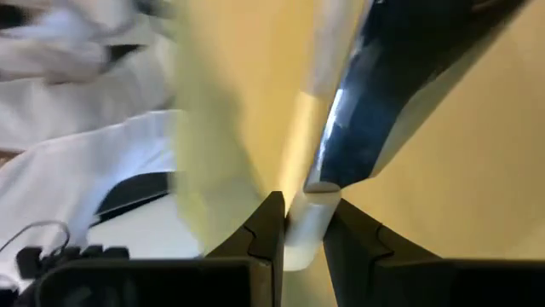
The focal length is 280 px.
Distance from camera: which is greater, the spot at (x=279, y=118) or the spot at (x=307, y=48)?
spot at (x=279, y=118)
